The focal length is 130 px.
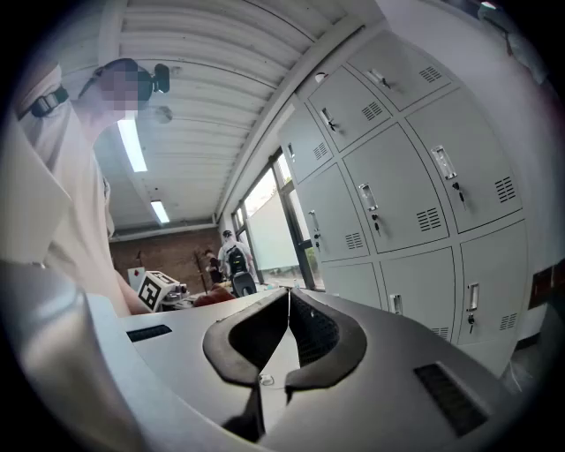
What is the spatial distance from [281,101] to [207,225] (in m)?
3.897

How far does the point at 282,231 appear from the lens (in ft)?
7.063

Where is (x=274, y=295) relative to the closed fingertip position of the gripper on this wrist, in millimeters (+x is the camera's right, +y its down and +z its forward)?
(-1, 0, -15)

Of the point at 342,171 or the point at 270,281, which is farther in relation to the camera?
the point at 270,281

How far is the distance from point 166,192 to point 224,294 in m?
3.420

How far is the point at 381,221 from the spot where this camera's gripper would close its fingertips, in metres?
0.442

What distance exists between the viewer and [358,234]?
0.461 meters

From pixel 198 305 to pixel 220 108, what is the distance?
205.2 cm

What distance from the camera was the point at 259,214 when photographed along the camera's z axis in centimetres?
271.7

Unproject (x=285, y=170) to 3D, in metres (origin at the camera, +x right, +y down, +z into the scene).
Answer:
(0.015, -0.826, 1.981)

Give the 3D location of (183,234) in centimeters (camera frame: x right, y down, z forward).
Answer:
(-314.9, 31.9, 356.0)

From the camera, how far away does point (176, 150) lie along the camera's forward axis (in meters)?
1.601

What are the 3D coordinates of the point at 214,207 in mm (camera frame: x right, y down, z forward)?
(-2188, -539, 3898)

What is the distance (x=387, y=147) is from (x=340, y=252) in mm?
429

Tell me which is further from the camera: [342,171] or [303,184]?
[303,184]

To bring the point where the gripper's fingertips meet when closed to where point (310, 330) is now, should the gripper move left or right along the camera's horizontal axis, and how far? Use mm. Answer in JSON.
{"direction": "right", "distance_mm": 24}

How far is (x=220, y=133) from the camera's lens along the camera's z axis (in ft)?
5.460

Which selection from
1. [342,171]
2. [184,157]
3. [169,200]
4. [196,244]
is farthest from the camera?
[196,244]

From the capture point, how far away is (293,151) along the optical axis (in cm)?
69.6

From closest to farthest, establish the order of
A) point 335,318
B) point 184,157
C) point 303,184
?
point 335,318 < point 303,184 < point 184,157

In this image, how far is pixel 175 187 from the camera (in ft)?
7.793

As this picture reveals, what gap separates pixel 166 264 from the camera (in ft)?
10.104

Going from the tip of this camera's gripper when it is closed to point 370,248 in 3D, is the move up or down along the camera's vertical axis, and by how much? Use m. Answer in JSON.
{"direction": "down", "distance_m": 0.035}

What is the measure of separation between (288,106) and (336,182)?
1.452 m

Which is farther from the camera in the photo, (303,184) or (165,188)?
(165,188)

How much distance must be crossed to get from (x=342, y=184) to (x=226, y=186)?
3.061m

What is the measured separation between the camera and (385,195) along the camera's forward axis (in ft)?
1.224
